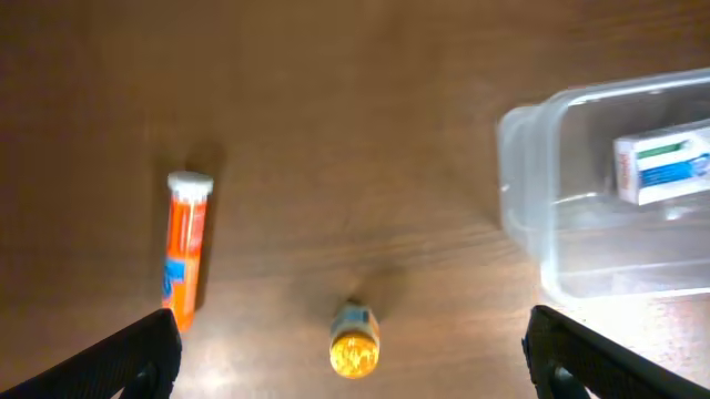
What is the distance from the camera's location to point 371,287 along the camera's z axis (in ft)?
1.095

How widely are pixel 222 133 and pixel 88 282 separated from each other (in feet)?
0.651

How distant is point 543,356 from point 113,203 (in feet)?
1.171

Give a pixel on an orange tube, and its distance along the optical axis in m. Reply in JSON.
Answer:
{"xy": [185, 249], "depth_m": 0.301}

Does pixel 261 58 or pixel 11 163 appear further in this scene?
pixel 11 163

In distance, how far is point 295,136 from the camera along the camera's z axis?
1.005ft

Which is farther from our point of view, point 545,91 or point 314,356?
point 314,356

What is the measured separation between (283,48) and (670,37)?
305mm

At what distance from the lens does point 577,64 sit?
0.936ft

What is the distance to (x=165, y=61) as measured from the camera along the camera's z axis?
0.295 metres

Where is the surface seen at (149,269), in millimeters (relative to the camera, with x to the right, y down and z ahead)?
(-195, 65, 336)

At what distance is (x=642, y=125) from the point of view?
0.295m

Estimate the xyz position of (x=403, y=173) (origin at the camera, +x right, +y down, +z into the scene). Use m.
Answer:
(0.040, -0.023, 0.311)

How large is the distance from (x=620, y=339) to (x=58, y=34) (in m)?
0.567

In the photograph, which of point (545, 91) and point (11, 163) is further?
point (11, 163)

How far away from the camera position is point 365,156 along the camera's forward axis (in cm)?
30.9

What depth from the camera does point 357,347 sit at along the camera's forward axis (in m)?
0.289

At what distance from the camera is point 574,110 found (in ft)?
0.964
